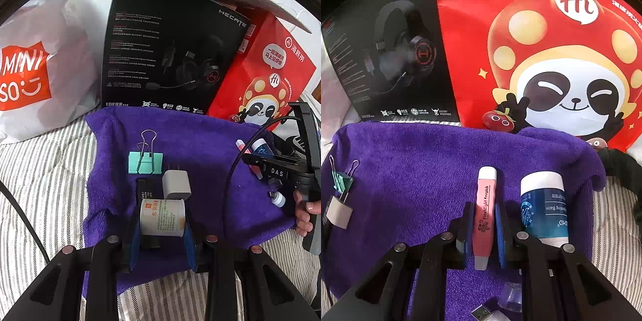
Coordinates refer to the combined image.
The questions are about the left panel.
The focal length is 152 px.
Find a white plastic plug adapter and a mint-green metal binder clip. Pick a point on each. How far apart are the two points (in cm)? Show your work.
White plastic plug adapter: at (176, 185), depth ≈ 16.2 cm
Mint-green metal binder clip: at (145, 163), depth ≈ 18.4 cm
Offset across the image ≈ 4.3 cm
Depth offset = 18.4 - 16.2 = 2.2 cm
Distance = sqrt(offset across the image^2 + depth offset^2) = sqrt(4.3^2 + 2.2^2) = 4.8 cm
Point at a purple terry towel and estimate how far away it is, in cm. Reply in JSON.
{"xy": [188, 133], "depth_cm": 24.4}
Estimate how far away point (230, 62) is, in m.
0.190
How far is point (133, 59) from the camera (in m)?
0.175
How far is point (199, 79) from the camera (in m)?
0.220
